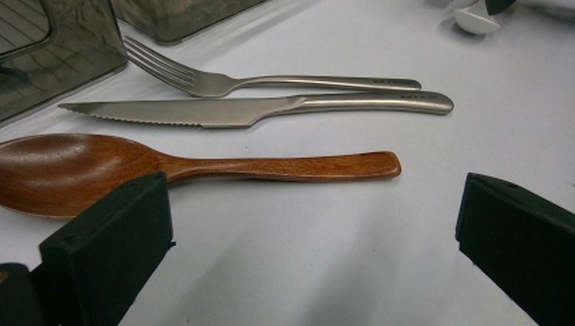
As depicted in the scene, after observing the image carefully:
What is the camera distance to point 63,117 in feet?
0.497

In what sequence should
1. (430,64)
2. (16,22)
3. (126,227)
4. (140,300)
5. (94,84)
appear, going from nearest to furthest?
(126,227), (140,300), (16,22), (94,84), (430,64)

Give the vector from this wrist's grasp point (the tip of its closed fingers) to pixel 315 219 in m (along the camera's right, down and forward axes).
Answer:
(0.003, 0.019, 0.021)

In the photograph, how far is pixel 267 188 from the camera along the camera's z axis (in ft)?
0.463

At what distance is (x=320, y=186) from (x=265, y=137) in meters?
0.041

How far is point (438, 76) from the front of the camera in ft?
0.734

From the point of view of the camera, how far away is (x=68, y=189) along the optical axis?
11.4cm

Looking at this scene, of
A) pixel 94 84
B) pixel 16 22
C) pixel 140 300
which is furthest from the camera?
pixel 94 84

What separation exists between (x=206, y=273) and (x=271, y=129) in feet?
0.274

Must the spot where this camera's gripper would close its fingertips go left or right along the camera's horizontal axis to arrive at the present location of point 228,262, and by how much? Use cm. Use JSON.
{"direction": "left", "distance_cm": 3.4}

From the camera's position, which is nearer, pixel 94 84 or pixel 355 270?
pixel 355 270

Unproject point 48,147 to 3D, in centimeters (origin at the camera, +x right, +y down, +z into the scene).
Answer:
(-9.9, -0.6, 12.1)

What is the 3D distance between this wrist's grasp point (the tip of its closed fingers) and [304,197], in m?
0.030

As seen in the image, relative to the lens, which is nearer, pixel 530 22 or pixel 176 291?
pixel 176 291

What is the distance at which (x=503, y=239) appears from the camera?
0.231 feet

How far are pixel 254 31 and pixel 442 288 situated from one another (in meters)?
0.208

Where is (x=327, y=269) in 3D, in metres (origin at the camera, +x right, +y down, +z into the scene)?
(0.017, 0.044, 0.120)

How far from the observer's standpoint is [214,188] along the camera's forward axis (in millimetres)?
137

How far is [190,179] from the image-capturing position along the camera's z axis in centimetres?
13.8

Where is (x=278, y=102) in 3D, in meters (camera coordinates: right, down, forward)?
(-0.004, -0.035, 0.174)

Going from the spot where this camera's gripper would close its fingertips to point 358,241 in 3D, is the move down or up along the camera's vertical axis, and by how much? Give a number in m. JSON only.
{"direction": "down", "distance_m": 0.028}

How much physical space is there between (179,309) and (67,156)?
0.255ft

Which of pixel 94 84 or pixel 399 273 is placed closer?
pixel 399 273

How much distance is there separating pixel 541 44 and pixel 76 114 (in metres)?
0.395

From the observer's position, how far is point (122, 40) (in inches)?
6.75

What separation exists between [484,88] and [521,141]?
0.055m

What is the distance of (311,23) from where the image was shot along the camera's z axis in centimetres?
25.0
